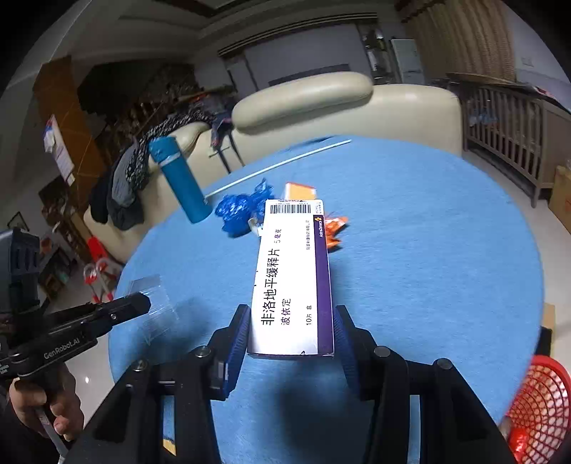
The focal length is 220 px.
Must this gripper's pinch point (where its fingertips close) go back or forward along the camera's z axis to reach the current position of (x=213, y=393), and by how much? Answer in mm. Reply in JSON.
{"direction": "back", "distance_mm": 65}

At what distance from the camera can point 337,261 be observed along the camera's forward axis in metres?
0.266

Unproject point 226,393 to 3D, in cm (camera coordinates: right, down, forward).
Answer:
(-2.3, 5.2, 6.6)

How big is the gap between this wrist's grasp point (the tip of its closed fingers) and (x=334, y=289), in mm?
117

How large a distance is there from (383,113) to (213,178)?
28.57 inches

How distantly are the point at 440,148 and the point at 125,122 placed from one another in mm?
3455

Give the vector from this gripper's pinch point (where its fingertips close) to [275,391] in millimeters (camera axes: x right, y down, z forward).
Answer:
(-13, 89, 38)

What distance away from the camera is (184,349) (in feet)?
0.749

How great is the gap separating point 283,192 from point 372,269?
0.296 m

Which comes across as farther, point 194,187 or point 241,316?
point 194,187

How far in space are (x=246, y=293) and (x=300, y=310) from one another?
6.74 inches

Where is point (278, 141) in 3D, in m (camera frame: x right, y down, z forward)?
(-0.039, -0.405, 0.745)

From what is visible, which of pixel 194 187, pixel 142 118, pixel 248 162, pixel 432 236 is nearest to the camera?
pixel 432 236

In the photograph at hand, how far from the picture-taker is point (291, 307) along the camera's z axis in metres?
0.115

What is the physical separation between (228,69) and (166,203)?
425.1 centimetres

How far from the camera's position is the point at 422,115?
54.9 centimetres

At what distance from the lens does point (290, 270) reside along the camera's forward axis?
131mm

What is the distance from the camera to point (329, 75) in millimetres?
573

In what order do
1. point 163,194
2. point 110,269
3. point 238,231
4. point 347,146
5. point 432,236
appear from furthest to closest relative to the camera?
point 110,269 > point 163,194 > point 347,146 > point 238,231 > point 432,236

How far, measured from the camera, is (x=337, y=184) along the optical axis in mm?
423

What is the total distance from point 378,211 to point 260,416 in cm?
31.1

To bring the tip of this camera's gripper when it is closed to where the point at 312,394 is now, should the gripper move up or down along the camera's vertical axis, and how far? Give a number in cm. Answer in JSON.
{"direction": "down", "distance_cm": 8.6}

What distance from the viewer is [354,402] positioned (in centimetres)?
14.1

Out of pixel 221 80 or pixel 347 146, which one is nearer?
pixel 347 146

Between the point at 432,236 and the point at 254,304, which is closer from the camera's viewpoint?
the point at 254,304

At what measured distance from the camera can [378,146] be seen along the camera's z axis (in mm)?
548

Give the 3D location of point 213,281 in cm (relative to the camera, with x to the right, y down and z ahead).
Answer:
(-11.0, 4.6, 30.9)
